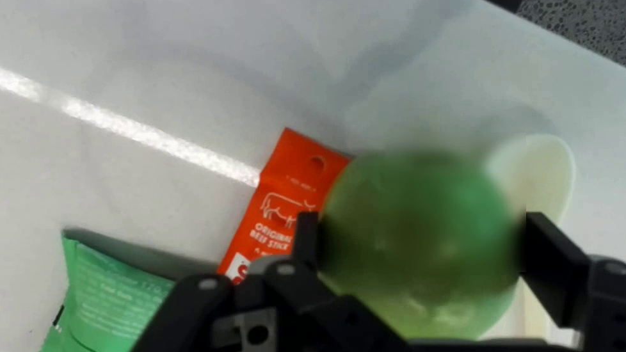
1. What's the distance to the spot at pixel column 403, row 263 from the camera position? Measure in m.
0.133 m, roughly.
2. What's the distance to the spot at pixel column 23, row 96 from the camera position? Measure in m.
0.190 m, roughly.
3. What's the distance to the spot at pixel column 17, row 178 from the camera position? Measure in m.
0.202 m, roughly.
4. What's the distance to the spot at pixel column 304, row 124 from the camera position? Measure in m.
0.187 m, roughly.
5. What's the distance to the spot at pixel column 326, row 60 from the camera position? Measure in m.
0.178 m, roughly.
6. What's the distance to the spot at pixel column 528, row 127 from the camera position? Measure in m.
0.183 m, roughly.
